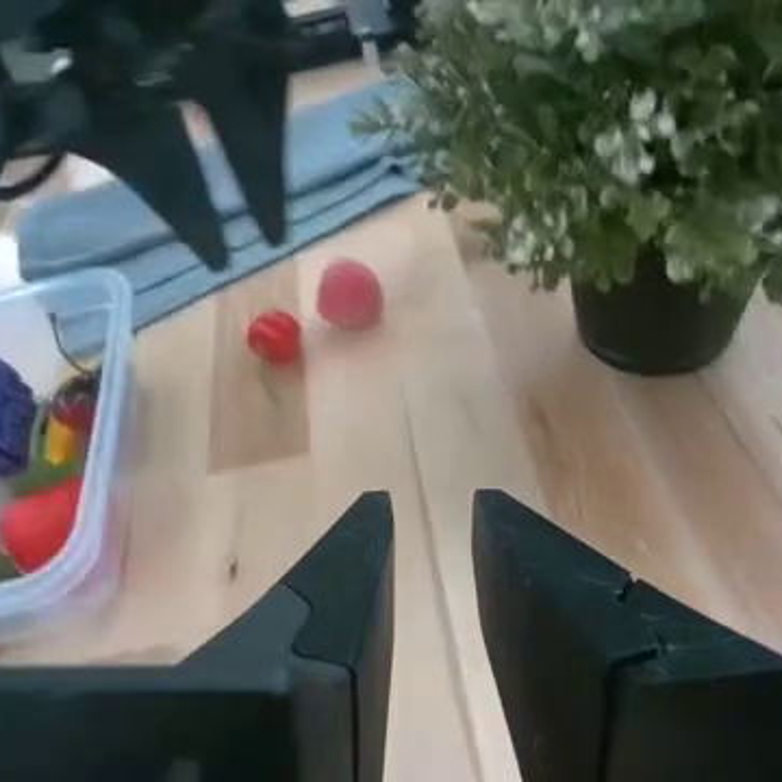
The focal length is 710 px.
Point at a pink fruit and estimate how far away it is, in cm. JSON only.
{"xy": [350, 289], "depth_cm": 33.7}
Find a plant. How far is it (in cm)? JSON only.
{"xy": [707, 131], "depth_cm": 16.8}
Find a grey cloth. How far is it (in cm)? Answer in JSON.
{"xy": [94, 226], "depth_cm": 44.3}
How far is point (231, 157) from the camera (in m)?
0.256
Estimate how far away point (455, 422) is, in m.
0.298
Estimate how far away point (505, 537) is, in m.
0.087
